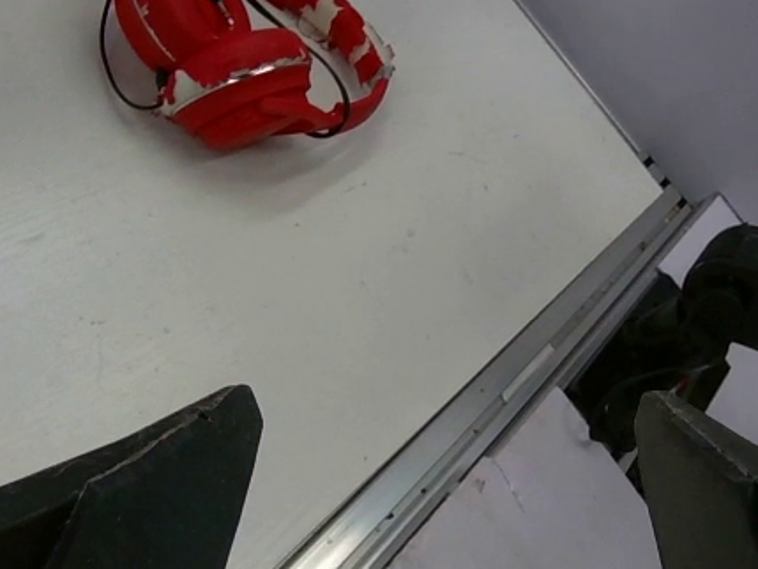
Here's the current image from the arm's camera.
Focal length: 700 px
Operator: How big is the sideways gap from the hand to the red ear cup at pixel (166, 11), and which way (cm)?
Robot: 15.9 to the left
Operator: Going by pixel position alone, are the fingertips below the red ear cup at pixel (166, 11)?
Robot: yes
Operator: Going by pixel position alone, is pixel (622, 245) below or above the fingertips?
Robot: above
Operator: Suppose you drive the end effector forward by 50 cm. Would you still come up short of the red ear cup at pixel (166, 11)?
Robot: no
